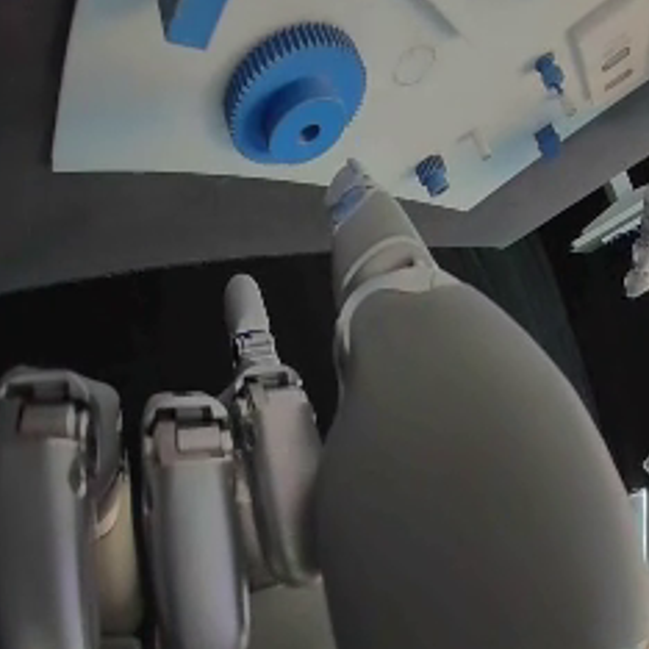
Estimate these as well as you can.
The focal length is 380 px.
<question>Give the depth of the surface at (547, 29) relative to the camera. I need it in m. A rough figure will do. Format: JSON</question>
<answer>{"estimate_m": 0.16}</answer>
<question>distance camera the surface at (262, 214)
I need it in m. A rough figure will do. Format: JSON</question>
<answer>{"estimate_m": 0.24}</answer>
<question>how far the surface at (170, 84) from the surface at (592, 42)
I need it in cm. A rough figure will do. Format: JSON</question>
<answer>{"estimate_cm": 23}</answer>
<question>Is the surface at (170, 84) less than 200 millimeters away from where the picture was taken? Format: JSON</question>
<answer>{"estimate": true}</answer>
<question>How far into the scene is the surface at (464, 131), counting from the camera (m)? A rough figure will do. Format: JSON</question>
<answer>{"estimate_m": 0.24}</answer>
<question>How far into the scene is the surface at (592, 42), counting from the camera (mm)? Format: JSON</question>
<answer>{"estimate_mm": 166}</answer>
